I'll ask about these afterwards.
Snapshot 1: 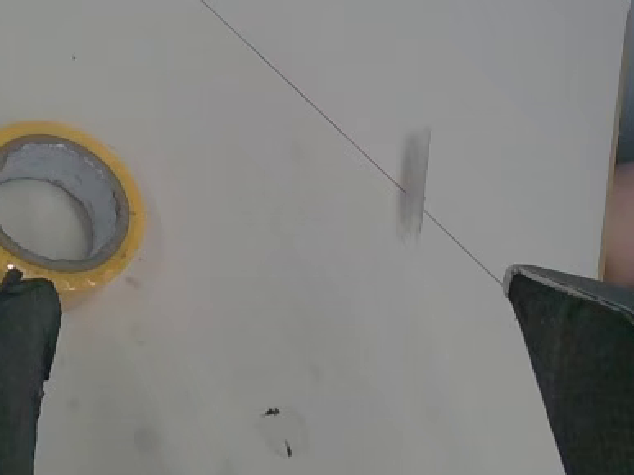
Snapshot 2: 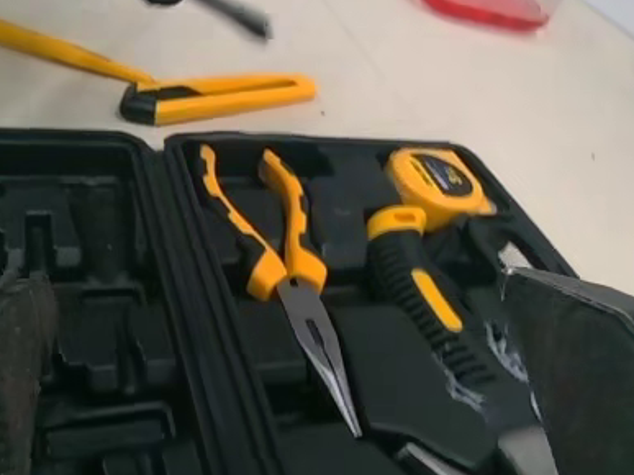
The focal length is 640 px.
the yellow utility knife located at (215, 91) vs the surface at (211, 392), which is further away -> the yellow utility knife located at (215, 91)
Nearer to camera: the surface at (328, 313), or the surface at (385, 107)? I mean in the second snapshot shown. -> the surface at (328, 313)
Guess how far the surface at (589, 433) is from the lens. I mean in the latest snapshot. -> 82 millimetres
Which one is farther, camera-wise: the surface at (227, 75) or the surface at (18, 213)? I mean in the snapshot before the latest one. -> the surface at (227, 75)
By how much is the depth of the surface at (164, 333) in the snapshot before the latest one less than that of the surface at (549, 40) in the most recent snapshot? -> 501 millimetres
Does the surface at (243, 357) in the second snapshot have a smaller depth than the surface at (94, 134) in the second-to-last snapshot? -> no
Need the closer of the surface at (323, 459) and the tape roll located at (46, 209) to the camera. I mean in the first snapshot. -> the tape roll located at (46, 209)
